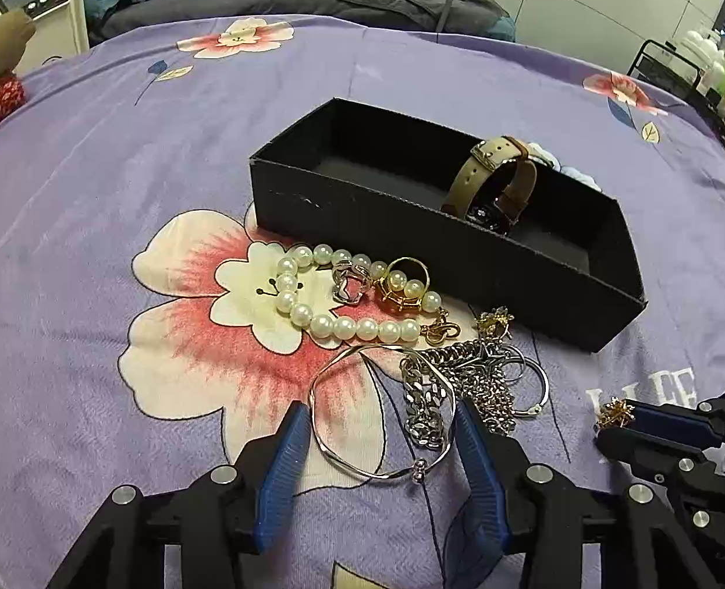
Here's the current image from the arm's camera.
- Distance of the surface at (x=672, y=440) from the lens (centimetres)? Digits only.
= 10.4
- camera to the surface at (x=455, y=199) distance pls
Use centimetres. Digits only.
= 17.9
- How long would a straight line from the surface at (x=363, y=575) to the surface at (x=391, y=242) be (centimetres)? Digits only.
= 13.5
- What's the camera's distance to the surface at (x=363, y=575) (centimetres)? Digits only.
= 9.2
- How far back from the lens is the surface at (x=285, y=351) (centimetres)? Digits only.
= 14.1
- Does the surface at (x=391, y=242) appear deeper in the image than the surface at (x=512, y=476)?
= yes
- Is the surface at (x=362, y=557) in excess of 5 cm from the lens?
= yes
